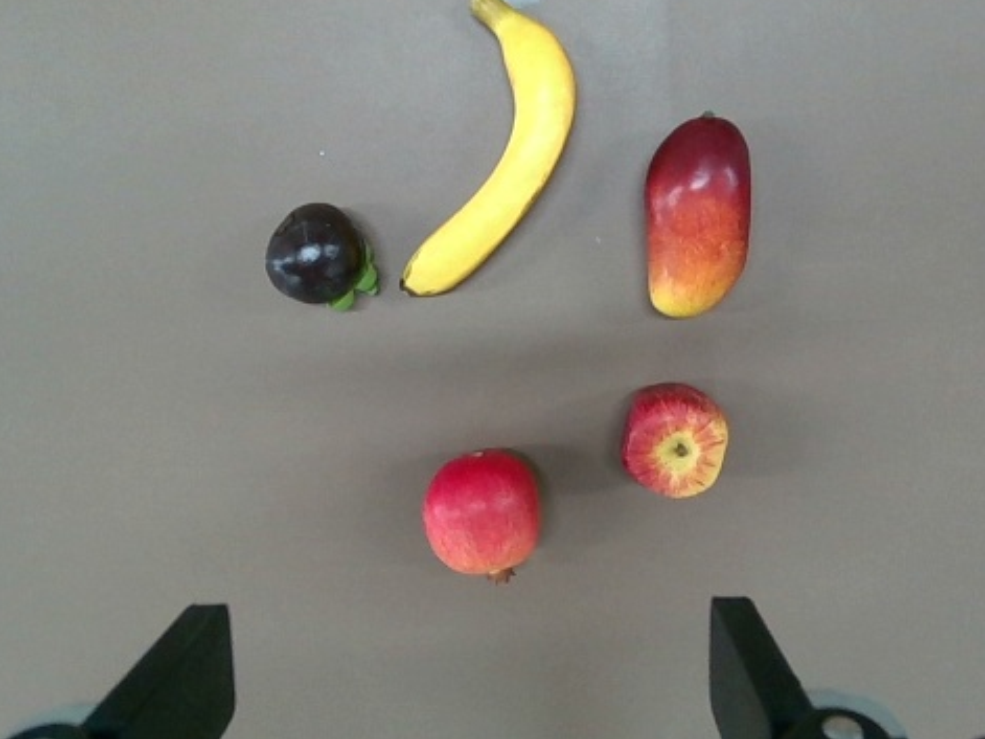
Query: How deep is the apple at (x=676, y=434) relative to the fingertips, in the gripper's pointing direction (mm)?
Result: About 322 mm
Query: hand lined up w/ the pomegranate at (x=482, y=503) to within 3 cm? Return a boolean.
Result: False
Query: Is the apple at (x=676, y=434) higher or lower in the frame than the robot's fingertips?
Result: Higher
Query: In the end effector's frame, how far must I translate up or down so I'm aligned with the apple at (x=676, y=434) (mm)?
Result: Down: 39 mm
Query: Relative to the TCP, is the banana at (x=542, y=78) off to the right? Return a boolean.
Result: True
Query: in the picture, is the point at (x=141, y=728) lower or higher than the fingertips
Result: Lower
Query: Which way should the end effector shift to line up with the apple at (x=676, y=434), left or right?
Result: Right
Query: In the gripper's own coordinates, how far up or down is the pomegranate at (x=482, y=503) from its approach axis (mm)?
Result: Down: 84 mm
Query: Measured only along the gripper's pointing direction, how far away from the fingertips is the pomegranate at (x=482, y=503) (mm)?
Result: About 328 mm
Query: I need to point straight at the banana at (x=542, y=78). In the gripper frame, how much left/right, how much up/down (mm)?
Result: Right: 19 mm; up: 173 mm
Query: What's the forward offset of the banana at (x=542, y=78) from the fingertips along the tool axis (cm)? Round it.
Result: About 33 cm
